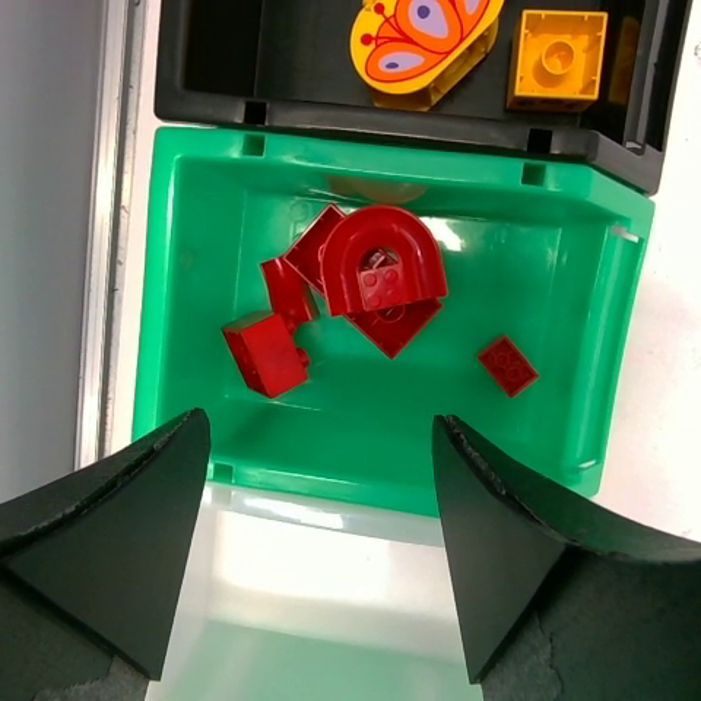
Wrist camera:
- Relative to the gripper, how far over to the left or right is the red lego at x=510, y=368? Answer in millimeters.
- About 79 mm to the right, I think.
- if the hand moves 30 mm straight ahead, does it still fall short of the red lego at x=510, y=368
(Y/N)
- Y.
